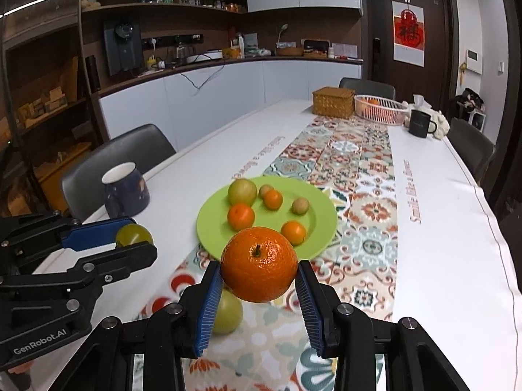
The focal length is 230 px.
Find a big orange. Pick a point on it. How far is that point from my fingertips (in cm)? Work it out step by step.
Where the fingertips would meet: pixel (261, 268), depth ≈ 12.9 cm
Big orange: pixel (258, 260), depth ≈ 10.1 cm
Forward = object depth − fingertip depth = 10.1 − 12.9 = -2.8 cm
Right of the fingertips ≈ -0.1 cm
Down from the fingertips ≈ -1.2 cm
Straight-line distance = √(forward² + right² + down²) = √((-2.8)² + (-0.1)² + (-1.2)²) = 3.0 cm
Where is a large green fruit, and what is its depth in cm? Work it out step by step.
Position in the image: (242, 191)
Opposite edges: (227, 191), (257, 192)
Size in pixels = √((257 − 227)² + (192 − 191)²) = 30 px
True size ≈ 4.9 cm
Distance from the camera = focal length × true size / size in pixels = 230 × 4.9 / 30 = 37.6 cm
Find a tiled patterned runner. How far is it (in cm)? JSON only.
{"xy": [260, 376], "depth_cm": 17.6}
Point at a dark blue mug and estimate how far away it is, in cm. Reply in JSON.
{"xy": [127, 191], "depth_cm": 36.1}
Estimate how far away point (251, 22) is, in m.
1.744
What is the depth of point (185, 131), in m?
1.222
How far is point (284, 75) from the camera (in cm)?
176.0
